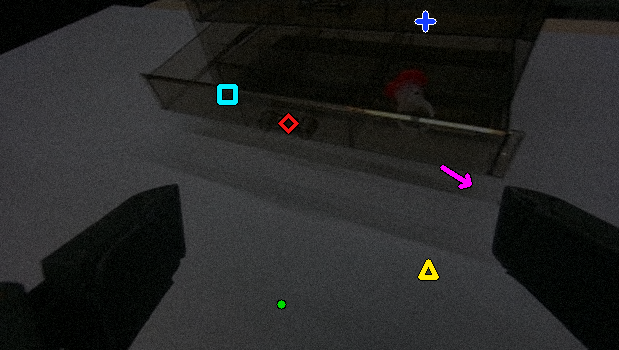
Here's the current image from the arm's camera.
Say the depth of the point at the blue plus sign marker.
18.3 cm.
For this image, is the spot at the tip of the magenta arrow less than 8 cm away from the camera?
No.
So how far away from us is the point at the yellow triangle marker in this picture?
16.2 cm.
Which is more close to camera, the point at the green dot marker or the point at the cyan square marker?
The point at the green dot marker.
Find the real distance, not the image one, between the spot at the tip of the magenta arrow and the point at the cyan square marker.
15.9 cm.
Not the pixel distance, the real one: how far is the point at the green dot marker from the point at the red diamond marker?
9.7 cm.
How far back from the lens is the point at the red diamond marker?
18.1 cm.
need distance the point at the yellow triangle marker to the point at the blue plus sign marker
13.9 cm.
